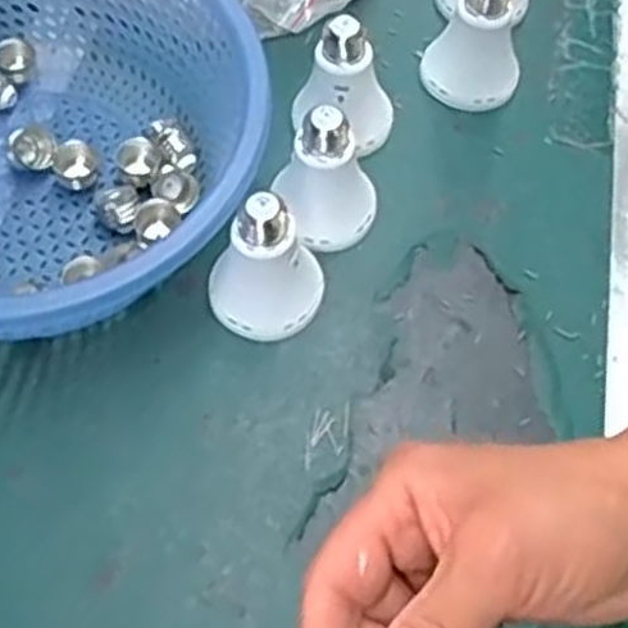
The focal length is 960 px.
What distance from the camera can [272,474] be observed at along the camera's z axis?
0.520m

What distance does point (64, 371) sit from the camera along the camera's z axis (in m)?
0.544

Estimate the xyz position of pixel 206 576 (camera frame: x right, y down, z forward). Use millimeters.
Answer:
(-53, 125, 498)

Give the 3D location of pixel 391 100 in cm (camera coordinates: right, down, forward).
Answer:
(5.2, -14.3, 63.2)

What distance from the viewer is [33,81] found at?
2.032ft

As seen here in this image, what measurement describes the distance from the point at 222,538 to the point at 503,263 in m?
0.223

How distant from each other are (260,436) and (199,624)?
95 mm

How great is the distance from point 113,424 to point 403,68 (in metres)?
0.303

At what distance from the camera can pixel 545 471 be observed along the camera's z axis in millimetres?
283

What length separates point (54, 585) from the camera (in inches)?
19.59

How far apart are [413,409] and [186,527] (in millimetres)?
133

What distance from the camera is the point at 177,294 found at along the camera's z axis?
22.06 inches

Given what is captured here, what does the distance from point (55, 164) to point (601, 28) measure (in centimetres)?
39.0

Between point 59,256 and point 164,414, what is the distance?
11.6 centimetres

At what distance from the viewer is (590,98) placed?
2.100ft

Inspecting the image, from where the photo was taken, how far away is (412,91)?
63.7 centimetres

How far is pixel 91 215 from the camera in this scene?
58.0 cm

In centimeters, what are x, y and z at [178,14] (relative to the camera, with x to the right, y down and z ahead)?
(-8.5, -18.7, 58.1)
